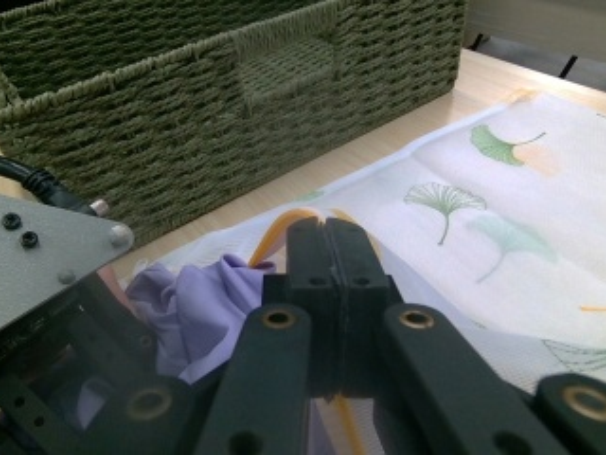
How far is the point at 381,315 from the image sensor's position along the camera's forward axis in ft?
0.247

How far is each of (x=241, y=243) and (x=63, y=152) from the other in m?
0.125

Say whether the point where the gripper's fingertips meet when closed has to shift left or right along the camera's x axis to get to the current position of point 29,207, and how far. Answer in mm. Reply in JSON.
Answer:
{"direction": "left", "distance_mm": 89}

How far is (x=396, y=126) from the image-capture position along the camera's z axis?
0.376 m

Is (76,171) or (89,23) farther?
(89,23)

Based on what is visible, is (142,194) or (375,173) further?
(375,173)

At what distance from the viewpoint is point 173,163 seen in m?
0.281

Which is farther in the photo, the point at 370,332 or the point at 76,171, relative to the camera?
the point at 76,171

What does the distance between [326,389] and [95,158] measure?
227 mm

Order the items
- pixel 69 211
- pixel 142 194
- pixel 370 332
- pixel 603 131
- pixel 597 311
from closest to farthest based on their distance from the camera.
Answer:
1. pixel 370 332
2. pixel 69 211
3. pixel 597 311
4. pixel 142 194
5. pixel 603 131

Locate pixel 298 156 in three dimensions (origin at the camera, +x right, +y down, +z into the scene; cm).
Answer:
(-0.4, -5.9, 34.0)

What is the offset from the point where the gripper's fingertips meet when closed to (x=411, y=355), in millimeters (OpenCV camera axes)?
(13, 11, -49)

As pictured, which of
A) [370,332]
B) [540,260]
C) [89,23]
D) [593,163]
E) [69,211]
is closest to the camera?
[370,332]

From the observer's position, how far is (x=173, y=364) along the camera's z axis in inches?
6.88

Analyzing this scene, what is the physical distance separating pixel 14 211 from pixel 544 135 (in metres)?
0.365

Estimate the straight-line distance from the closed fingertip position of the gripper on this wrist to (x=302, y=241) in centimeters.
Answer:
1.2

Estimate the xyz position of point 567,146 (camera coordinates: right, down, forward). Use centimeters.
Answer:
(20.5, -6.3, 32.7)

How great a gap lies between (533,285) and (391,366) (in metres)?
0.212

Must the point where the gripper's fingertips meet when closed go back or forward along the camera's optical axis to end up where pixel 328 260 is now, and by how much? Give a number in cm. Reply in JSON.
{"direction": "back", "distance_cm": 2.1}

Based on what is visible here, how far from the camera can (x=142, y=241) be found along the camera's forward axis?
0.978 ft

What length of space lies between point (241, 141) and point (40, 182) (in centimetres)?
17.9

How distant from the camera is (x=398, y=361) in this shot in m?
0.066

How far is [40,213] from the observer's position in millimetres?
124

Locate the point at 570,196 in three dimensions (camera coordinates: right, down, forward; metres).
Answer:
(0.185, -0.022, 0.291)

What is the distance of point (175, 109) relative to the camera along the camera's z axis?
0.262 metres

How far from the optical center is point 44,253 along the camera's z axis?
0.408ft

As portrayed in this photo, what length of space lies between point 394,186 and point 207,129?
145 millimetres
